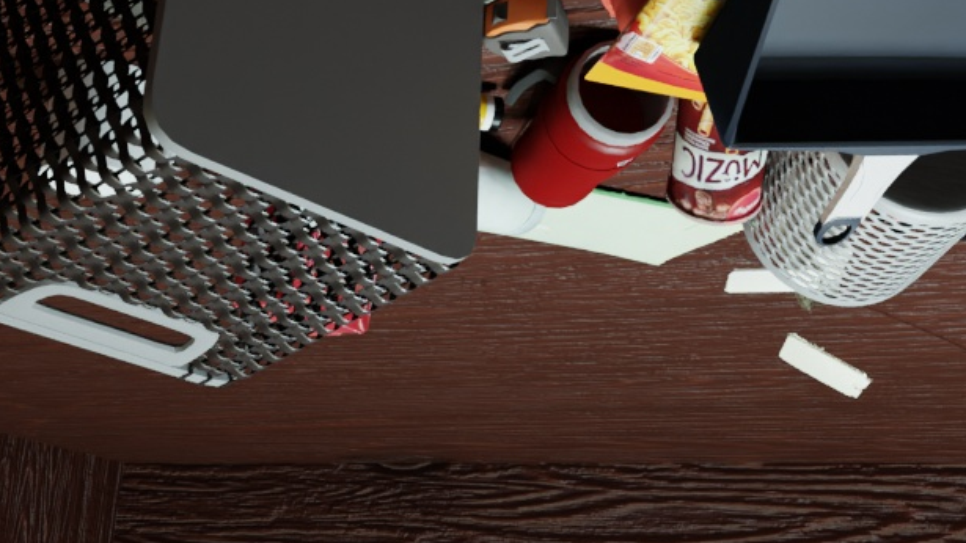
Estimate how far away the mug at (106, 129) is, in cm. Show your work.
Opposite edges: (102, 60), (102, 198)
Real size across the view ≈ 11.4 cm
Size in pixels = 198 - 60 = 138 px
Focal length ≈ 1440 px
Depth = focal length × real size / size in pixels = 1440 × 11.4 / 138 = 119.0 cm
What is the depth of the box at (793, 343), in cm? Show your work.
Opposite edges: (735, 270), (853, 397)
Real size across the view ≈ 15.4 cm
Size in pixels = √((853 - 735)² + (397 - 270)²) = 173 px
Depth = focal length × real size / size in pixels = 1440 × 15.4 / 173 = 128.2 cm
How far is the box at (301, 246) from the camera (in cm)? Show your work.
Opposite edges: (291, 206), (364, 334)
Real size across the view ≈ 13.6 cm
Size in pixels = √((364 - 291)² + (334 - 206)²) = 147 px
Depth = focal length × real size / size in pixels = 1440 × 13.6 / 147 = 133.2 cm
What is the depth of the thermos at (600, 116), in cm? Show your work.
Opposite edges: (639, 91), (538, 204)
Real size across the view ≈ 11.8 cm
Size in pixels = √((639 - 538)² + (204 - 91)²) = 152 px
Depth = focal length × real size / size in pixels = 1440 × 11.8 / 152 = 111.8 cm
